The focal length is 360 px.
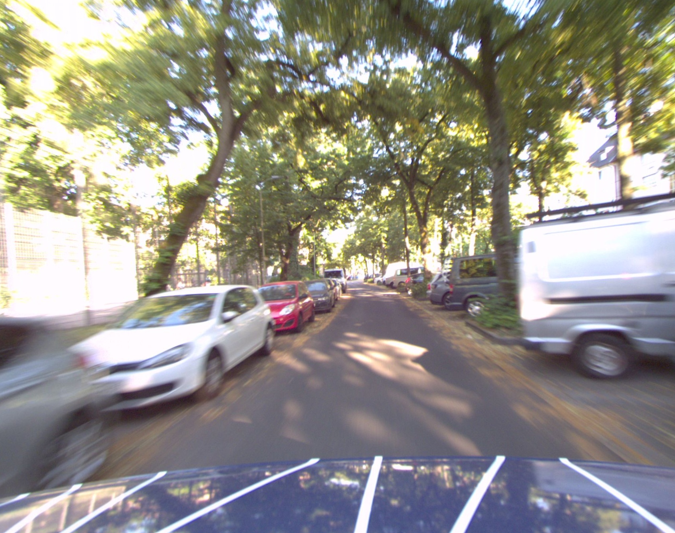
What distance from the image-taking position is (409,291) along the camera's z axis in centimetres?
2262

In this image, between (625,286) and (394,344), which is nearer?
(625,286)

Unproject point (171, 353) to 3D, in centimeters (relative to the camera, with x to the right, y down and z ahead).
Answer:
(-198, 106, 463)

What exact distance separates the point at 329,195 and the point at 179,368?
22.9m

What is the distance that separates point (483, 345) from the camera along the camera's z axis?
744 cm

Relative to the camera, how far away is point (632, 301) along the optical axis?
3902 millimetres

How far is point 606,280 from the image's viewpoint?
4.06 meters

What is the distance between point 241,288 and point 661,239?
24547 millimetres

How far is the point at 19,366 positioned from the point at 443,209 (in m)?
29.7

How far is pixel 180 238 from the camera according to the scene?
435 inches

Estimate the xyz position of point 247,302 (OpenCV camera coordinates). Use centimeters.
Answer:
(-172, 72, 735)

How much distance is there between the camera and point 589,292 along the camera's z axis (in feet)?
13.6

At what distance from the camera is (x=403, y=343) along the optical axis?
8.24 m

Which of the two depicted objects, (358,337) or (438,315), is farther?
(438,315)

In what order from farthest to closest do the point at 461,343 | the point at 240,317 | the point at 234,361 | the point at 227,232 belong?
the point at 227,232 → the point at 461,343 → the point at 240,317 → the point at 234,361

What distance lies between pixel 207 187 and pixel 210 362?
25.8 ft

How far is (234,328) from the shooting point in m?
6.01

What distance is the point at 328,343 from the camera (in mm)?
8955

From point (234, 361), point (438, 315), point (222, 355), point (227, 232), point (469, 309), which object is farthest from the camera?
point (227, 232)

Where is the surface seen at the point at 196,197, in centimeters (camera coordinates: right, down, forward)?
(-415, -205, 1148)

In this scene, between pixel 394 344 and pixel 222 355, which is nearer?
pixel 222 355

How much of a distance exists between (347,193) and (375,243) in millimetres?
32603

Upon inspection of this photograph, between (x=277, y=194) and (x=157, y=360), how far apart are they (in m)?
17.7
